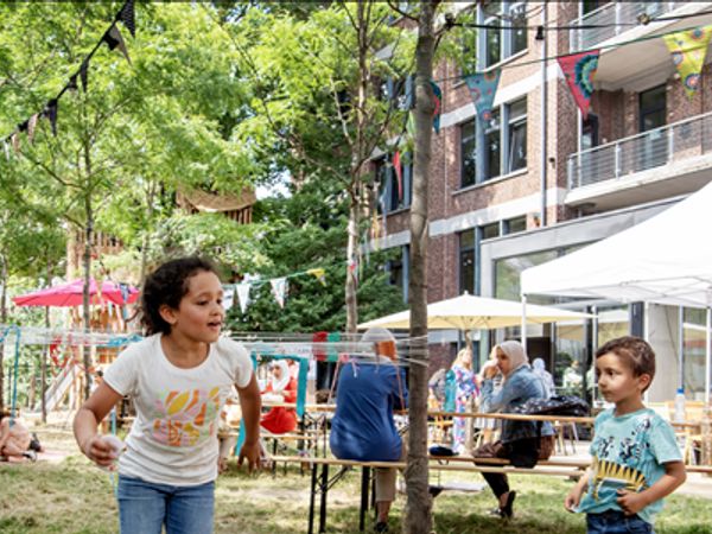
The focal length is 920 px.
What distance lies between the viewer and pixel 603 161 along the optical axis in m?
21.4

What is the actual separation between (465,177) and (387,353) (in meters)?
19.3

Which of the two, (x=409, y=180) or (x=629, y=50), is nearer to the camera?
(x=629, y=50)

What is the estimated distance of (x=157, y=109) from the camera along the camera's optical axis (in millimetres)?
14551

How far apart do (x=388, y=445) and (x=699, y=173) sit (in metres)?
13.8

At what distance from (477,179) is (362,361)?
1825cm

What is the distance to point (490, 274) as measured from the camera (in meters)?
23.2

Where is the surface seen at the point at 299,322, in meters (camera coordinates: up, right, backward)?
(-1.51, -1.54, -25.05)

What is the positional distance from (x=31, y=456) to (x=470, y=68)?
12.3 meters

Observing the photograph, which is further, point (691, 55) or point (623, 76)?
point (623, 76)

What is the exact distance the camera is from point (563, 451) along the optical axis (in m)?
14.9

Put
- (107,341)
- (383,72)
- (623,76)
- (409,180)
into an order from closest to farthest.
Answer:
(107,341) → (383,72) → (623,76) → (409,180)

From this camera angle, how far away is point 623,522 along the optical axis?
13.1ft

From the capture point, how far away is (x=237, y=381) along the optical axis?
376cm

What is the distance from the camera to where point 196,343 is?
3623 millimetres

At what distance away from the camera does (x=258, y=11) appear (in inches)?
650

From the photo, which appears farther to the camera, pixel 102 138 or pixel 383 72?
pixel 383 72

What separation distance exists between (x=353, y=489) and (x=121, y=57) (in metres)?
7.90

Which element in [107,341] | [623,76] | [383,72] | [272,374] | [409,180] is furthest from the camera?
[409,180]

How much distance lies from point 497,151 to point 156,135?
1180cm

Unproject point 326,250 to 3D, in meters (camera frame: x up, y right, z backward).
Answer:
(0.44, -0.81, -25.44)

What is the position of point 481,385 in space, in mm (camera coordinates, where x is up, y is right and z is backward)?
(-1761, 1859, -13868)

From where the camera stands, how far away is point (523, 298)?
14543mm
